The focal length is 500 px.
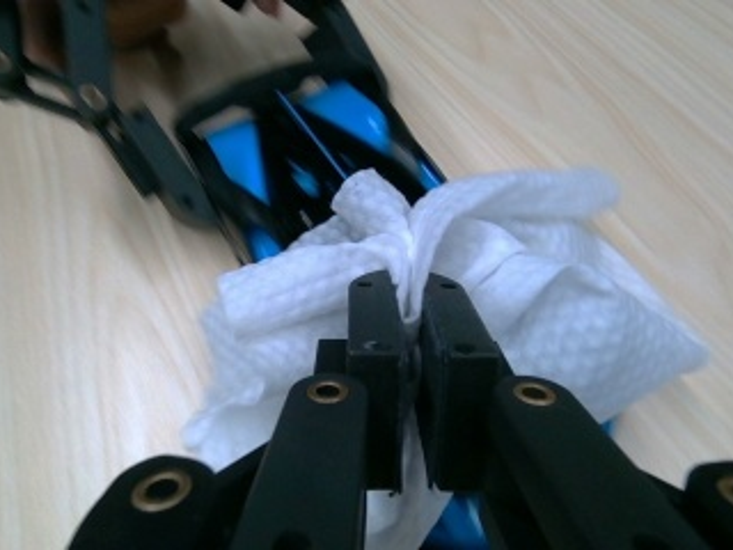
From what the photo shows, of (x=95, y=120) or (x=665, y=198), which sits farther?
(x=665, y=198)

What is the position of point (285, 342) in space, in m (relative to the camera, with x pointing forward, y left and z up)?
(0.096, 0.016, -0.013)

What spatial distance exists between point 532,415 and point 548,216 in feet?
0.241

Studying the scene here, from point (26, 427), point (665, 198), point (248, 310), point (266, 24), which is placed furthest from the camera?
point (266, 24)

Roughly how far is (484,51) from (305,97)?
0.104 metres

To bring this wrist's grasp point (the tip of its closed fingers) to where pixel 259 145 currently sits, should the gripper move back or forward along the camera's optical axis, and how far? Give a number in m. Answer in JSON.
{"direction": "forward", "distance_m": 0.037}

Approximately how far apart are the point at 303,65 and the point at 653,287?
0.131m

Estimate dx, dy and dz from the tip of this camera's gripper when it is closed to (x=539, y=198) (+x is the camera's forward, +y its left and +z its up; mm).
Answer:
(4, -34, 24)

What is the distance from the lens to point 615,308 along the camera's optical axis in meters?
0.094

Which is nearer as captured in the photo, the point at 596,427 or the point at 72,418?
the point at 596,427

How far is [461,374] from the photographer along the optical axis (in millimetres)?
69

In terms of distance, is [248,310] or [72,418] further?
[72,418]

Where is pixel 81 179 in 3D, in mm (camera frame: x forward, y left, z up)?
(175, 102, 34)

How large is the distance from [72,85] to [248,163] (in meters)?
0.049

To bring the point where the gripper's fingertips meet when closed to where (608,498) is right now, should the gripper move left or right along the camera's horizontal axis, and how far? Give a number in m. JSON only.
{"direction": "right", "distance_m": 0.018}

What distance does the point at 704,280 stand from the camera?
0.522 ft

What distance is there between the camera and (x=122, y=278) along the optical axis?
6.04 inches

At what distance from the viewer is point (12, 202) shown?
16.8cm

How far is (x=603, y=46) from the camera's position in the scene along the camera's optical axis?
226 millimetres

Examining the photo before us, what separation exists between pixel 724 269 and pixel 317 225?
13.3 centimetres

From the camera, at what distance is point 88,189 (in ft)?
0.567

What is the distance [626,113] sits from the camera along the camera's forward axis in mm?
202

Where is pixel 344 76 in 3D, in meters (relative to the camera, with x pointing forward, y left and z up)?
(0.163, 0.007, 0.065)

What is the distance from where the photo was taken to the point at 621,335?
0.311ft

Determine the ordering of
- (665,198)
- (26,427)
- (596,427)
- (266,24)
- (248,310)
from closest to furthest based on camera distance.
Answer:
(596,427)
(248,310)
(26,427)
(665,198)
(266,24)

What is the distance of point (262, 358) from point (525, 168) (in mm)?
130

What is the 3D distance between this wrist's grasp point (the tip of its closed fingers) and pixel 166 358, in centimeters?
7.0
